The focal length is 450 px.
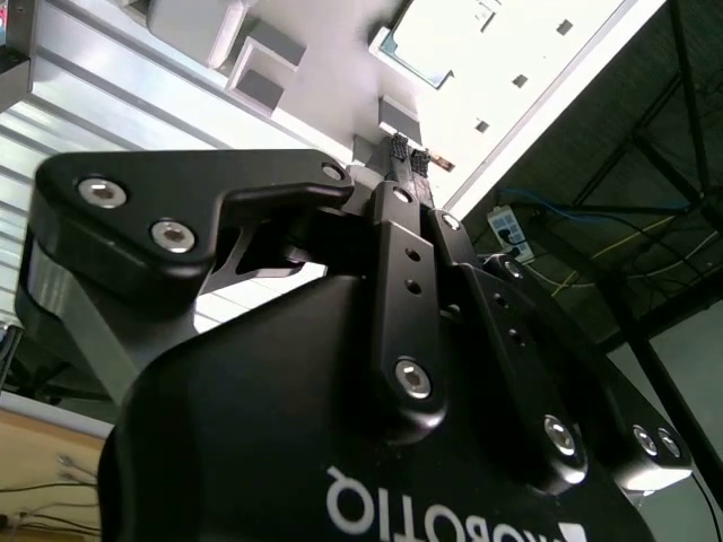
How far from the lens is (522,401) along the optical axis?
7.9cm

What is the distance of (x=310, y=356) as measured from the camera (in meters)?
0.075

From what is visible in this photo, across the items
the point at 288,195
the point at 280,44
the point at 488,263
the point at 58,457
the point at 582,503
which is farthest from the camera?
the point at 58,457

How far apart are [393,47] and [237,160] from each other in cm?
22.2

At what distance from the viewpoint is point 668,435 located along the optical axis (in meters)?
0.098

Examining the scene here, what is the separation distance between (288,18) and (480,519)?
29.9 cm

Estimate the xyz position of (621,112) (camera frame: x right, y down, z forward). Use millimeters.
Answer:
(670, -401, 1130)

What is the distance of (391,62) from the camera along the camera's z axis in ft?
0.945

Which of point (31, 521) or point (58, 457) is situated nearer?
point (58, 457)

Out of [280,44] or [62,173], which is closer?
[62,173]

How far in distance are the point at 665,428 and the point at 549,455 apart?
0.048 metres

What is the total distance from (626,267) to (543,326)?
162.3cm

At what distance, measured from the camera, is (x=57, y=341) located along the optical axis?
0.275 feet

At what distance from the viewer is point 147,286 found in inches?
2.79

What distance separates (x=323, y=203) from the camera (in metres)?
0.114

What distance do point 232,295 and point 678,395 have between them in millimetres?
1167

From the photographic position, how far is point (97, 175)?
7.6 cm

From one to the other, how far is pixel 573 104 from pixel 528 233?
1.326 ft

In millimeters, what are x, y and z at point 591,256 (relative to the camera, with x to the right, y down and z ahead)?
(760, -41, 1458)

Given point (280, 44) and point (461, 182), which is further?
point (461, 182)

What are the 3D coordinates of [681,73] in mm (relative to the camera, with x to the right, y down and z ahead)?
(738, -448, 1012)

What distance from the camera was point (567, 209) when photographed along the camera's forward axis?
4.157 feet

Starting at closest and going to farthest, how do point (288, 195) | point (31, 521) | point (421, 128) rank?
point (288, 195)
point (421, 128)
point (31, 521)
